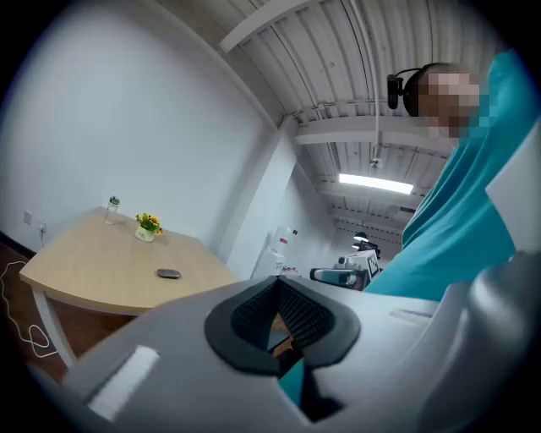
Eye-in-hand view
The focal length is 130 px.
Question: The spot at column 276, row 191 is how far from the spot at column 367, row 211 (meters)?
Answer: 4.018 m.

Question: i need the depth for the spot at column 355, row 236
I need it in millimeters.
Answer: 4076 mm.

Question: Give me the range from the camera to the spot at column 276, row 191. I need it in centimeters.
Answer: 181.2 cm.

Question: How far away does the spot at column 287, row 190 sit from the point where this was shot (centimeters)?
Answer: 254.1 cm.

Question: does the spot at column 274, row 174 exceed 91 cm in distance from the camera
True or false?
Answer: True.

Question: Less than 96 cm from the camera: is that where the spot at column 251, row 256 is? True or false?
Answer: False.

